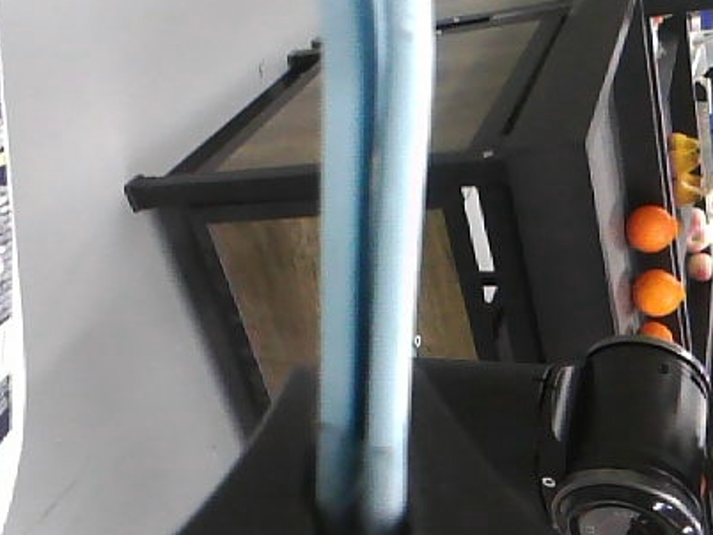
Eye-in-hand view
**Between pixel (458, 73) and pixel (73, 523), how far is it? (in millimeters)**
About 958 millimeters.

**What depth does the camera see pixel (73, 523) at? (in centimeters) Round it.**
About 131 centimeters.

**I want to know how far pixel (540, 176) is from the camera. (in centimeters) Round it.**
About 110 centimeters.

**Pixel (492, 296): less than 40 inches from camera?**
No.

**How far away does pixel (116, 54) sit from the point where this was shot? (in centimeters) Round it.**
About 138 centimeters.

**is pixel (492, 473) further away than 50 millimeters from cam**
Yes.

